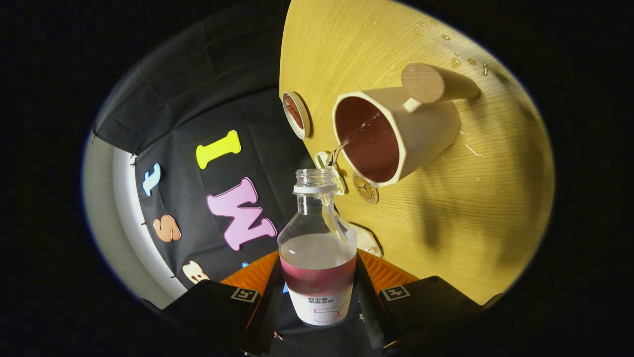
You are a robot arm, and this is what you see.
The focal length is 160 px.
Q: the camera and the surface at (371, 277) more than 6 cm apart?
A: yes
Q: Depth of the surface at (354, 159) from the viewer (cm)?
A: 15.9 cm, roughly.
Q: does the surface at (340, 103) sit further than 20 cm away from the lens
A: no
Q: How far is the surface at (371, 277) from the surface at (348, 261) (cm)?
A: About 2.2 cm.
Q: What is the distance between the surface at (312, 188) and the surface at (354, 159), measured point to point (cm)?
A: Straight line: 7.2 cm.
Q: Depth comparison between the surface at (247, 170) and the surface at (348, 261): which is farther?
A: That would be the surface at (247, 170).
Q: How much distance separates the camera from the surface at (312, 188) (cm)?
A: Roughly 10.7 cm.
